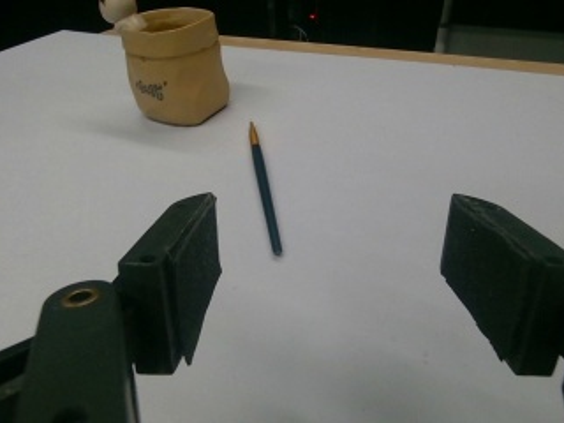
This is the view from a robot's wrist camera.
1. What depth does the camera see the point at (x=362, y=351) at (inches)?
6.2 inches
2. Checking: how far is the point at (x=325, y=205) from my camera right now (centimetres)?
23.3 centimetres
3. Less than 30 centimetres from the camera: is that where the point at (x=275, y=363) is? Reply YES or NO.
YES
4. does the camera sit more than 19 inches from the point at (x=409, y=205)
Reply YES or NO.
NO
